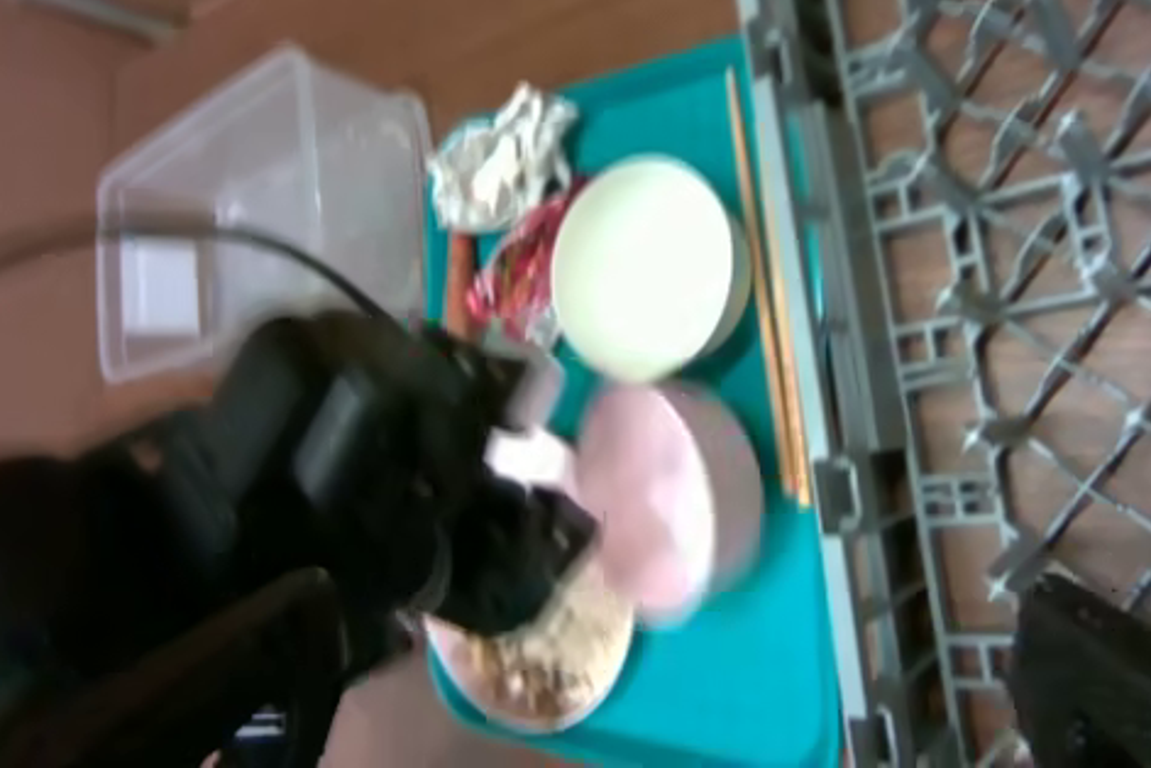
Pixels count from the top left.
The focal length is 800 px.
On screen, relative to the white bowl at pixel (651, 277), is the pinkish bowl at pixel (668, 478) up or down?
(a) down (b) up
(a)
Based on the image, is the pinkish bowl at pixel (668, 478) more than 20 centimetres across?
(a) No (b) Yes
(a)
